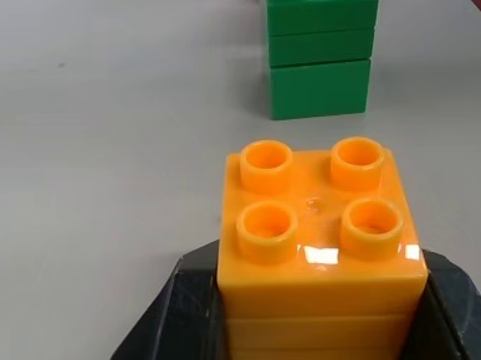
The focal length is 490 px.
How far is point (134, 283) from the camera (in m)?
0.11
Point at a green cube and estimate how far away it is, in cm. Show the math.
Location: (322, 88)
Opposite edges: (271, 94), (367, 85)
Size in pixels = sqrt((367 - 271)^2 + (94 - 85)^2) = 96 px
Real size: about 3.0 cm
Depth = focal length * real size / size in pixels = 490 * 3.0 / 96 = 15.3 cm
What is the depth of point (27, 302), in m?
0.11
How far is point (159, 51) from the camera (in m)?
0.19
